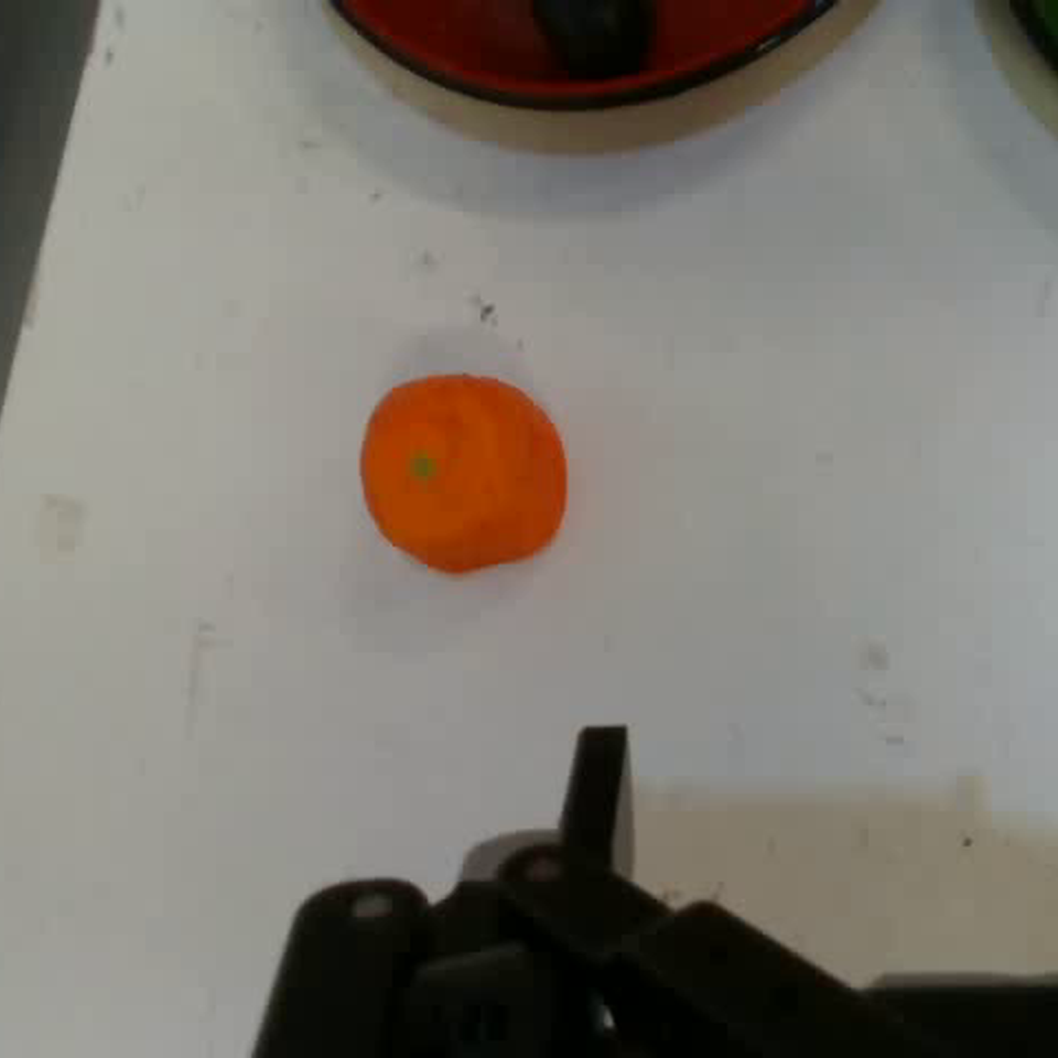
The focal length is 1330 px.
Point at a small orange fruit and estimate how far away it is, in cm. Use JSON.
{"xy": [461, 452], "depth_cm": 40.3}
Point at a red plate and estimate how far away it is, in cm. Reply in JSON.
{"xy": [481, 49], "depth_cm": 46.8}
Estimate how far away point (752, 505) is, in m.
0.430
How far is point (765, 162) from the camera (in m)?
0.443
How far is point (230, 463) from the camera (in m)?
0.482
